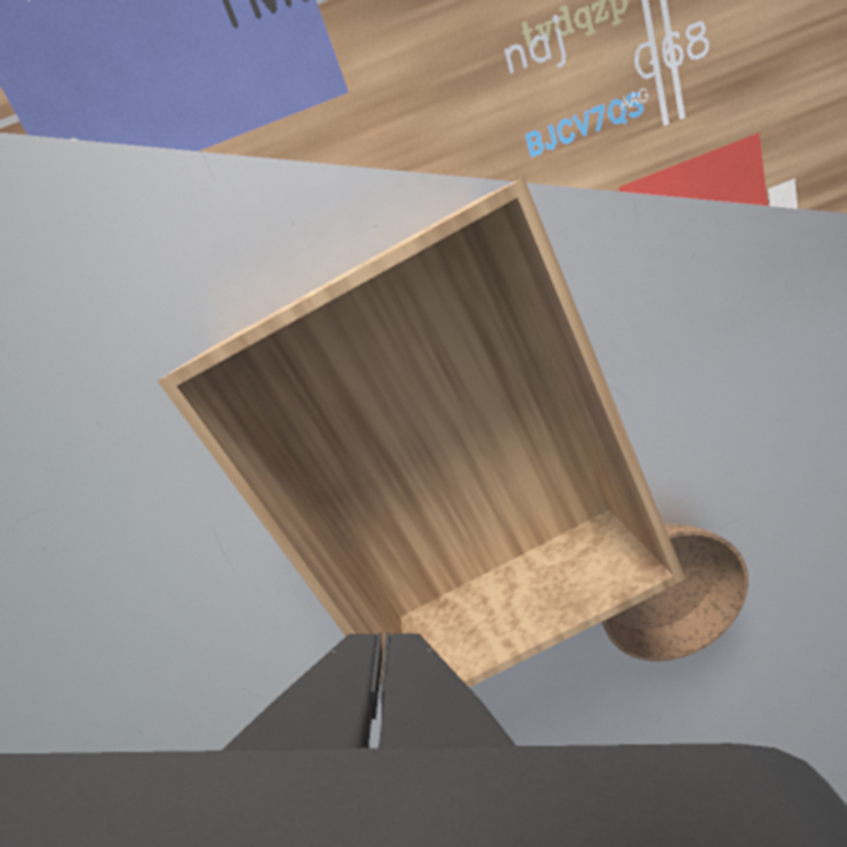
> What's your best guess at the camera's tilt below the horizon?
71 degrees
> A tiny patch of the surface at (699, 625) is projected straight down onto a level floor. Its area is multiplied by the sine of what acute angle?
20 degrees
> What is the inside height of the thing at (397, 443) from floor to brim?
5 centimetres
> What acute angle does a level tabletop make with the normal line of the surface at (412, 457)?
90 degrees
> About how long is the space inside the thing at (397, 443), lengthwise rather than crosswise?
14 centimetres
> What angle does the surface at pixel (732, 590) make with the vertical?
15 degrees
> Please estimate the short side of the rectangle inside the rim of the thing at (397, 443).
11 centimetres
